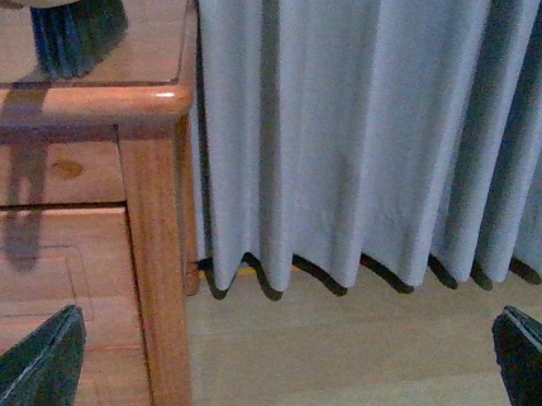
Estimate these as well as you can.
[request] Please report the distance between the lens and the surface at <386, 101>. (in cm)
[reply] 78.0 cm
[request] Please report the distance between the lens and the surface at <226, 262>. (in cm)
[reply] 86.8 cm
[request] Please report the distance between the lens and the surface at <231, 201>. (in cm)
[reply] 82.7 cm
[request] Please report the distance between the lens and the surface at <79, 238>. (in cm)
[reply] 40.1 cm
